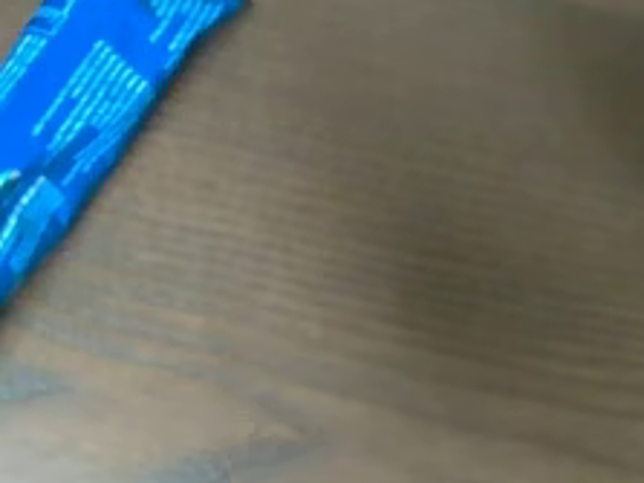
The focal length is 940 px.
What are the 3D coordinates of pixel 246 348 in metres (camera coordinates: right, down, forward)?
(-0.025, 0.035, 0.309)

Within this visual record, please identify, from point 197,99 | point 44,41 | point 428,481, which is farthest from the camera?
point 197,99

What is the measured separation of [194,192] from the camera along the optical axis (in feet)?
1.05

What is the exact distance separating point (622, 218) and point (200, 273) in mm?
150

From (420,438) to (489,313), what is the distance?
4.9 centimetres

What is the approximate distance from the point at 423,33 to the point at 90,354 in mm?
164

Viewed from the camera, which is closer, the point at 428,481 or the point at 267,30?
the point at 428,481

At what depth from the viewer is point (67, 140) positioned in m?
0.29

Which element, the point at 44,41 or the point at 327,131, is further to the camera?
the point at 327,131

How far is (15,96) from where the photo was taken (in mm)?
280

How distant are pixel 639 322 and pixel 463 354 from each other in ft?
0.21

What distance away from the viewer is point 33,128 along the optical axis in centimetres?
28.0

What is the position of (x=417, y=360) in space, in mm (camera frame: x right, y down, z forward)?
(32, 40, 314)

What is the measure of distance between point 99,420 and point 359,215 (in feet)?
0.36

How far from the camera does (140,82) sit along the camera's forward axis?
0.29 metres

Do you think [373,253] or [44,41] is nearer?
[44,41]

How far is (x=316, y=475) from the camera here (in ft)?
0.99

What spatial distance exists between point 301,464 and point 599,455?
0.327 ft

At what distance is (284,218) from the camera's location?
1.055 feet

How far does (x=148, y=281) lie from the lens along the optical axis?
1.023ft

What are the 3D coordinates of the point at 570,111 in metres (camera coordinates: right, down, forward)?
(0.090, -0.047, 0.342)

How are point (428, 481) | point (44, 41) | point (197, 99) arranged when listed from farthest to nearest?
1. point (197, 99)
2. point (428, 481)
3. point (44, 41)

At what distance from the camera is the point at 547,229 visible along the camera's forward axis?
330mm
